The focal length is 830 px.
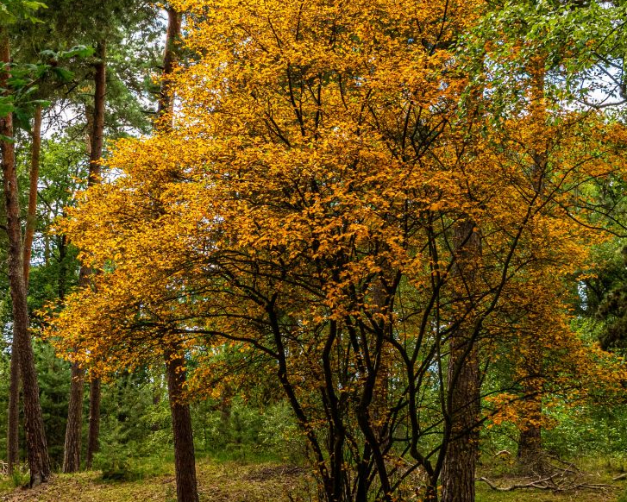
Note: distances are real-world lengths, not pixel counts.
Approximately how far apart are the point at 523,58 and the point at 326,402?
5682mm

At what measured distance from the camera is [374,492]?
12776 millimetres

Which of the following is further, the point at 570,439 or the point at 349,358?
the point at 570,439

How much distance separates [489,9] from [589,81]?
5.41 ft

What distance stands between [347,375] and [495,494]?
7.13 metres

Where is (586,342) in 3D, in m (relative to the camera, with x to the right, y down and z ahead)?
(4.37, 1.47, 13.01)

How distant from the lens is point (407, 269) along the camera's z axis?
10.6 meters

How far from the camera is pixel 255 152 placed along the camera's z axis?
10.4 metres

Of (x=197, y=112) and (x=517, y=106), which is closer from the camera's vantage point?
(x=517, y=106)

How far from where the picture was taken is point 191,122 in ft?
37.9

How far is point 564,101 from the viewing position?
1001 cm

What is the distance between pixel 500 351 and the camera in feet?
38.8

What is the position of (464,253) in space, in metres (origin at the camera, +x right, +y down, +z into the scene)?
(2.11, 0.03, 11.43)

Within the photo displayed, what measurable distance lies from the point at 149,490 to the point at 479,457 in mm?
7686

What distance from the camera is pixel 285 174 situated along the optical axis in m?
10.4

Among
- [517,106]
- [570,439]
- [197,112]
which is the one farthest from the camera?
[570,439]

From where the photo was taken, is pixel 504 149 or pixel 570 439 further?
pixel 570 439

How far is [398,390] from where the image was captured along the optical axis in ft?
39.9

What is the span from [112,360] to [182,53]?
6.67 metres

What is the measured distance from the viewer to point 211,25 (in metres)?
11.3

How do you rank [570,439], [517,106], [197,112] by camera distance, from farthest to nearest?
[570,439] > [197,112] > [517,106]

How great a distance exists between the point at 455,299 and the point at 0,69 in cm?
848

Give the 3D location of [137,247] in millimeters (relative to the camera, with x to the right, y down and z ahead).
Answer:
(-2270, -51, 10866)
